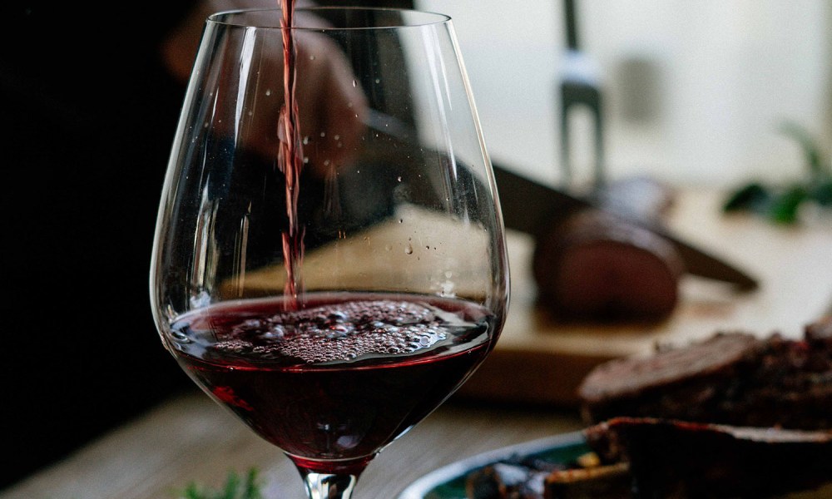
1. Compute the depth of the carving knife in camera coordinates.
I'd say 89.7 cm.
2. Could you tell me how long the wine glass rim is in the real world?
I'd guess 6.6 cm.
